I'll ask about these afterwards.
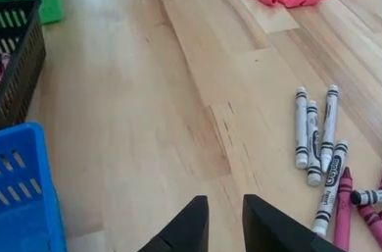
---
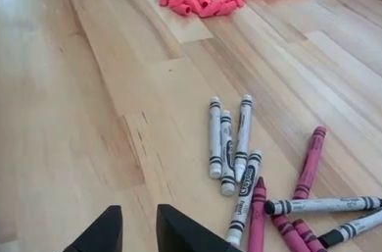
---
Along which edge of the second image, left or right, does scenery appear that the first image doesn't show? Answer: Right
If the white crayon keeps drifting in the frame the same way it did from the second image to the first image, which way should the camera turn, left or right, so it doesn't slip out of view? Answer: Right
